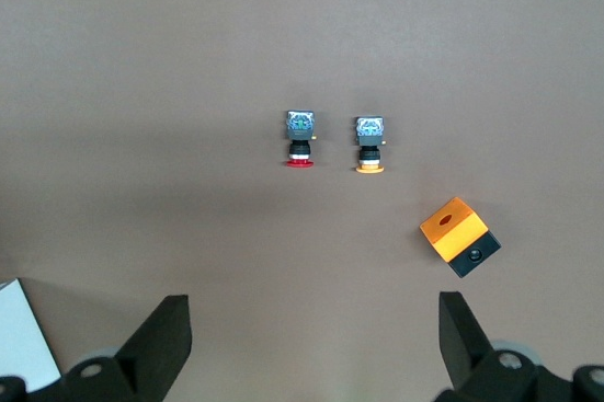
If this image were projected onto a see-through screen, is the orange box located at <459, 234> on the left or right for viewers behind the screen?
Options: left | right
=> left
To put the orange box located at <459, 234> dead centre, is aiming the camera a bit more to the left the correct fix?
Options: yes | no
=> no
